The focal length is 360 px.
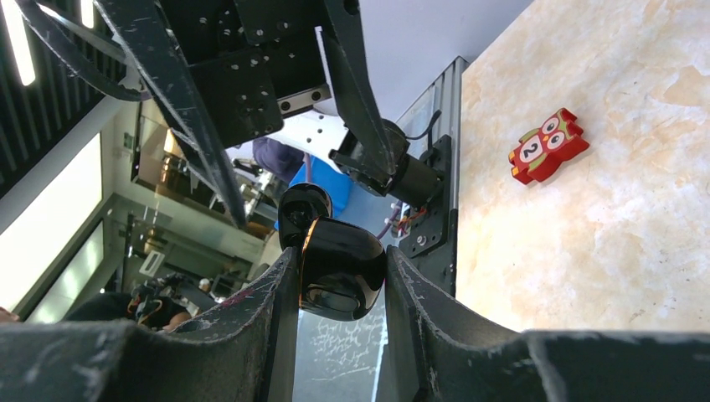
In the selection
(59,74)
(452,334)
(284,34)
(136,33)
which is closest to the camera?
(452,334)

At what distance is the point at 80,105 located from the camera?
3948 mm

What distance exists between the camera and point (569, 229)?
0.979ft

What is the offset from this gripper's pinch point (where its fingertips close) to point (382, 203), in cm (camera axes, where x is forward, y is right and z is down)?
(54.3, 5.5, -2.1)

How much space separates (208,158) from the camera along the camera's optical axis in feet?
0.51

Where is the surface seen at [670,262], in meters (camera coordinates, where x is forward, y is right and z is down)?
(0.223, 0.196, 0.037)

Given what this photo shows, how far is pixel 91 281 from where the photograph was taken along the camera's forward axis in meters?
4.90

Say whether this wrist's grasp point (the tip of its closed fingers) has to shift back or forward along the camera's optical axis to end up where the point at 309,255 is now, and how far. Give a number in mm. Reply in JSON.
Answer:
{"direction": "back", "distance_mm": 25}

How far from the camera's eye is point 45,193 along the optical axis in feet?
12.40

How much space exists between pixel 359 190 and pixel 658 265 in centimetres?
64.8

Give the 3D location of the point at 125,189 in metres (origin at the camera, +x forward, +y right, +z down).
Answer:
(4.807, -3.079, -0.184)

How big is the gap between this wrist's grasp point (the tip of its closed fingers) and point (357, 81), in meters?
0.08

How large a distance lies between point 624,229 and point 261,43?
0.893 ft

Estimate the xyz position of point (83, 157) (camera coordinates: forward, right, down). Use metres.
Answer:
(4.191, -3.183, -0.534)

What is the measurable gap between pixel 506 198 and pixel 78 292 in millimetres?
5896

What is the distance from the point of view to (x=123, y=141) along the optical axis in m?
4.59

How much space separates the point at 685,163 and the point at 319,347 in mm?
547

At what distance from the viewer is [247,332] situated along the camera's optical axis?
68 millimetres

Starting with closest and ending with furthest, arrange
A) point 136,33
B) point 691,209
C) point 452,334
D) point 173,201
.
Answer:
point 452,334, point 136,33, point 691,209, point 173,201

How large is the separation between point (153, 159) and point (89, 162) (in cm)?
70.1

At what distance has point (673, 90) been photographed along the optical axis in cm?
27.1

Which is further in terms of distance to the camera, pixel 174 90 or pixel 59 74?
pixel 59 74

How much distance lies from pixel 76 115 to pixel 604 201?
501.3cm

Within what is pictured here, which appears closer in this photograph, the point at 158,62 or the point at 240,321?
the point at 240,321

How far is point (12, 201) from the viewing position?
343.4 cm

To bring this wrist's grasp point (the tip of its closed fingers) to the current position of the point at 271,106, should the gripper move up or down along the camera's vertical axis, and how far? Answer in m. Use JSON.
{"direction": "up", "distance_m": 0.076}

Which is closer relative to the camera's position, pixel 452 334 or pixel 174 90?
pixel 452 334
